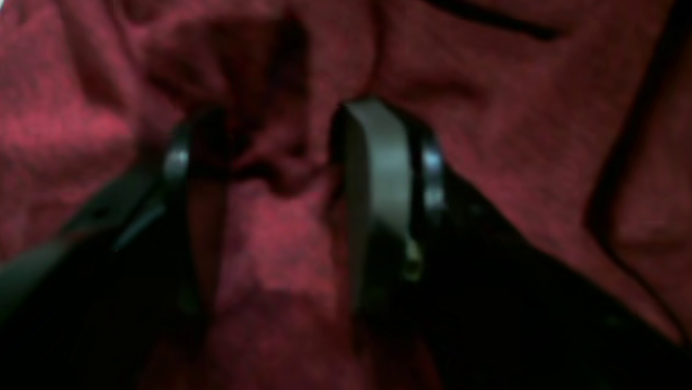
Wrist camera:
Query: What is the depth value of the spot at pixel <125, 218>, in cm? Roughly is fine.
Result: 8 centimetres
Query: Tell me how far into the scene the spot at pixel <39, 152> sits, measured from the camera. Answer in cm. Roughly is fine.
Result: 11 centimetres
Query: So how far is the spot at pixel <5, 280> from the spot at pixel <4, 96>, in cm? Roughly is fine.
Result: 7 centimetres
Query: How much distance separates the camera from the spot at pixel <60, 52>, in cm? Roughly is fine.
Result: 11 centimetres
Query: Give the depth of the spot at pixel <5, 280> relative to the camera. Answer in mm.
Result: 63 millimetres
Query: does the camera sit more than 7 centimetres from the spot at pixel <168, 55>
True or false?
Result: true
